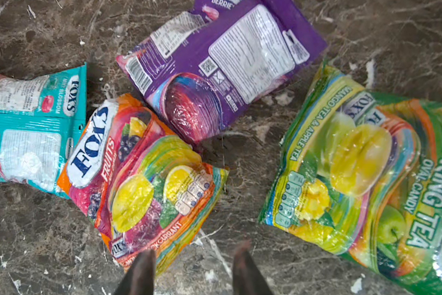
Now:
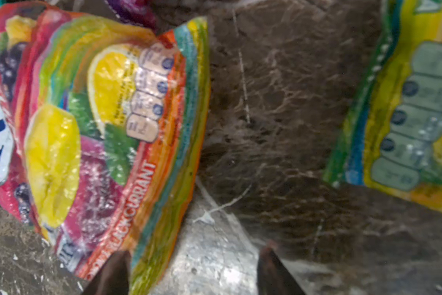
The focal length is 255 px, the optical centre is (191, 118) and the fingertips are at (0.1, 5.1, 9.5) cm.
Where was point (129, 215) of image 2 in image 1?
[159, 242]
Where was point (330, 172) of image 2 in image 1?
[259, 218]
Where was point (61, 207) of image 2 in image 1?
[127, 224]
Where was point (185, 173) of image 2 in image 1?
[192, 230]
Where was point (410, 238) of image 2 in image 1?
[291, 251]
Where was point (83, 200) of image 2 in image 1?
[141, 227]
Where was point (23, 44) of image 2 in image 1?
[138, 137]
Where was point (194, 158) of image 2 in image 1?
[200, 223]
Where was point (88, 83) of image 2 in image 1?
[167, 177]
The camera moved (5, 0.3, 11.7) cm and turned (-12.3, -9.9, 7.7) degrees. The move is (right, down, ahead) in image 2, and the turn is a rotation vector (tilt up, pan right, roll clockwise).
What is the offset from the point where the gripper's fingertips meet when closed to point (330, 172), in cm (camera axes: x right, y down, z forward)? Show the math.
Same point in image 1: (259, 218)
Lens distortion: small, but non-square pixels can throw off triangulation
Estimated depth ≈ 8.7 cm
Right of the camera = (x - centre x) · depth / focal length = (330 - 191) · 8.7 / 255 = 4.7 cm
Down from the camera = (y - centre y) · depth / focal length = (172 - 118) · 8.7 / 255 = 1.8 cm
Offset = (right, down, depth) - fingertips = (4.7, 1.8, 8.7) - (0.1, 5.1, 9.5) = (4.6, -3.3, -0.8) cm
Is that point where the fingertips would close? no
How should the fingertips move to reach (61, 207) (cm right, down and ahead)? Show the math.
Same point in image 1: (127, 224)
Lens distortion: small
Corrected for the turn = (127, 224) rotated by (12.3, 9.9, -7.7) degrees = (185, 167)
Parallax in x = 185 - 61 = 124 px
Pixels from centre = 185 - 191 = -6 px
Depth = (focal length · move right - pixels from centre · move ahead) / parallax = (255 · 5 - (-6) · 11.7) / 124 = (1275 - (-70.2)) / 124 = 1345.2 / 124 = 10.8 cm
Right of the camera ≈ -5.5 cm
Down from the camera ≈ 3.5 cm
Offset = (right, down, depth) - fingertips = (-5.5, 3.5, 10.8) - (0.1, 5.1, 9.5) = (-5.6, -1.6, 1.3) cm
Is that point where the fingertips would close? no
